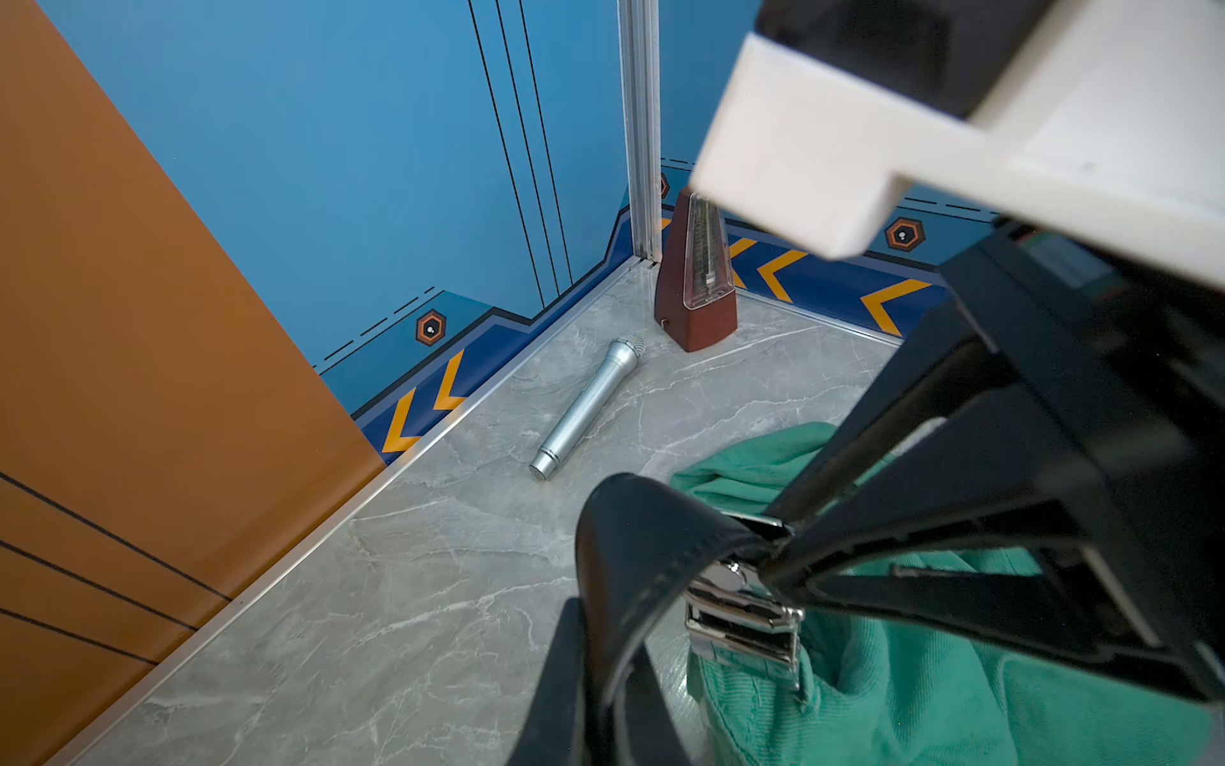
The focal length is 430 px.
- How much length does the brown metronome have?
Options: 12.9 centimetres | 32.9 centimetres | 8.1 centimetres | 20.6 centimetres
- 20.6 centimetres
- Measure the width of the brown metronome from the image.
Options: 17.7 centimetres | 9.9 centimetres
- 9.9 centimetres
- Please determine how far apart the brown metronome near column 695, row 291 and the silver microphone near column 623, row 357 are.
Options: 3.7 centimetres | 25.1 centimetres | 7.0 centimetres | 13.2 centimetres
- 13.2 centimetres
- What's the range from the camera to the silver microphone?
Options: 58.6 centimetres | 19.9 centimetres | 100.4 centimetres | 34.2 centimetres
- 58.6 centimetres
